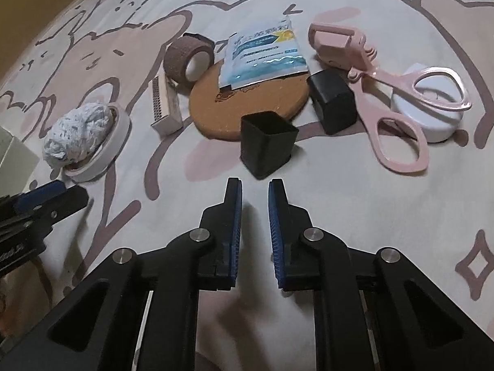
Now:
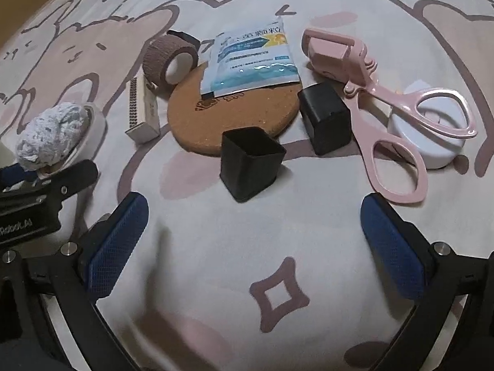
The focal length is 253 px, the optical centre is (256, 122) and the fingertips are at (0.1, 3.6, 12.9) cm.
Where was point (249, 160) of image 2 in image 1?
[267, 138]
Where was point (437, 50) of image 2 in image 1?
[436, 36]
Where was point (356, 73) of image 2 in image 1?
[358, 59]
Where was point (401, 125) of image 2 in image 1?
[402, 104]
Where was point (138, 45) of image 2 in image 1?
[155, 49]
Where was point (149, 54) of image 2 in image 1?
[169, 54]
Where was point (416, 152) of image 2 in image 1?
[416, 126]
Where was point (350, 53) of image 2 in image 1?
[351, 42]
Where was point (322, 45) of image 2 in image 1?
[326, 37]
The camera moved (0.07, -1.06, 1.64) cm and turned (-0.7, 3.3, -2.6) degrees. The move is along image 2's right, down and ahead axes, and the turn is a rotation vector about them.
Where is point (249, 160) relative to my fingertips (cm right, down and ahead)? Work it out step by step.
In image 1: (267, 138)
Lens distortion: small
With the camera's turn undone = (267, 138) rotated by (0.7, -3.3, 2.6) degrees = (252, 135)
Shift in y = 135 - 160 = -25 px
Pixels from centre = 135 - 122 = 13 px
Depth = (focal length × move down - pixels from centre × move ahead) / shift = (253 × (-1.06) - 13 × 1.64) / (-25) = (-268.18 - 21.32) / (-25) = -289.5 / (-25) = 11.6 cm
Right of the camera = (x - centre x) × depth / focal length = (249 - 256) × 11.6 / 253 = -0.3 cm
Down from the camera = (y - centre y) × depth / focal length = (160 - 122) × 11.6 / 253 = 1.7 cm
From the fingertips = (right, down, depth) - fingertips = (-0.3, 1.7, 11.6) - (0.1, 3.6, 12.9) = (-0.4, -1.9, -1.3) cm
Between the fingers? no
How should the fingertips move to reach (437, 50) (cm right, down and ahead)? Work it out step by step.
In image 1: (436, 36)
Lens distortion: too large to triangulate
Depth by eye ≈ 16.8 cm
Right of the camera ≈ 15.5 cm
Down from the camera ≈ -6.2 cm
From the fingertips = (right, down, depth) - fingertips = (15.5, -6.2, 16.8) - (0.1, 3.6, 12.9) = (15.4, -9.8, 3.9) cm
Between the fingers? no
